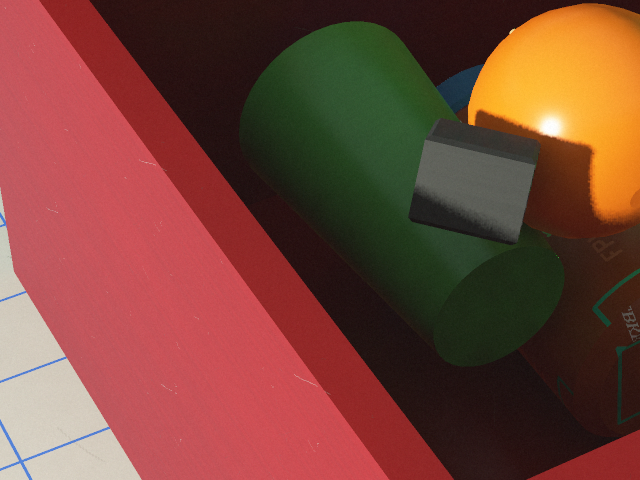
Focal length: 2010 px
Question: distance camera the point at (213, 278)
Answer: Around 20.1 inches.

Question: What's the camera depth reading for the cup located at (358, 186)?
Answer: Around 24.7 inches.

Question: Ranking the point at (23, 434) and the block located at (474, 181) by distance from the camera, which comes out farther?
Answer: The point at (23, 434).

Question: Tell me how far it is between the point at (531, 446) and the block located at (474, 181).
Answer: Around 5.8 inches.

Question: Distance of the point at (172, 51) from the lens?
Answer: Around 27.2 inches.

Question: What's the distance to the point at (531, 446) from the camera position?
Answer: Around 26.3 inches.

